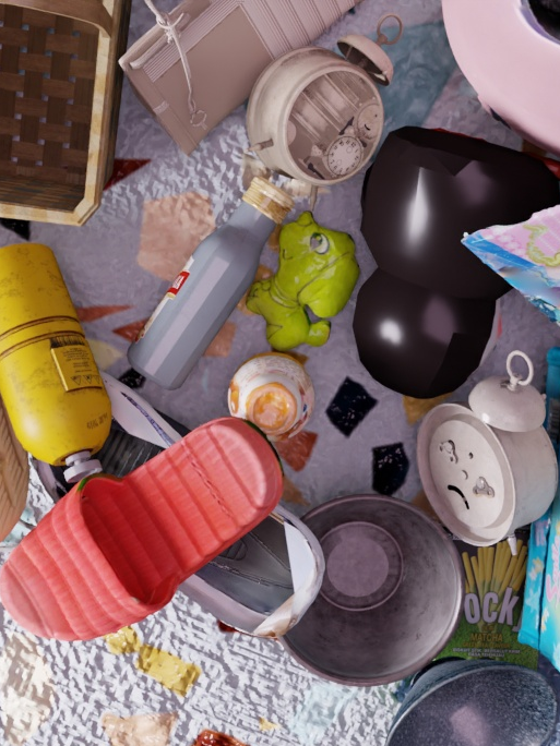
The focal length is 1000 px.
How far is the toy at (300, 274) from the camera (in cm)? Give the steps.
Edge pixels: (335, 230), (273, 350)
Actual size ≈ 10.0 cm
Size in the image = √((335 - 273)² + (350 - 230)²) = 135 px
Distance = focal length · actual size / size in the image = 1000 · 10.0 / 135 = 74.1 cm
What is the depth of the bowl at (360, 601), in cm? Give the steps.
Edge pixels: (371, 493), (371, 685)
Actual size ≈ 14.5 cm
Size in the image = 685 - 493 = 192 px
Distance = focal length · actual size / size in the image = 1000 · 14.5 / 192 = 75.5 cm
